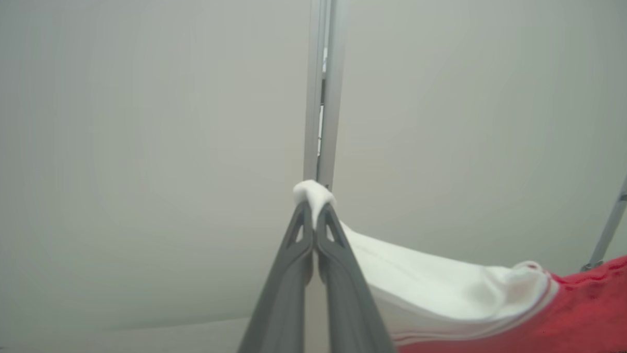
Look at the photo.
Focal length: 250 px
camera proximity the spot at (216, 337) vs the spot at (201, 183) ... the spot at (216, 337)
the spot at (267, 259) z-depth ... 63.4 cm
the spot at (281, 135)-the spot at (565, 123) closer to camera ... the spot at (281, 135)
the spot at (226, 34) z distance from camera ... 49.2 cm
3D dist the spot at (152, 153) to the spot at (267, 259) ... 35.4 cm
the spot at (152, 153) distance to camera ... 52.1 cm
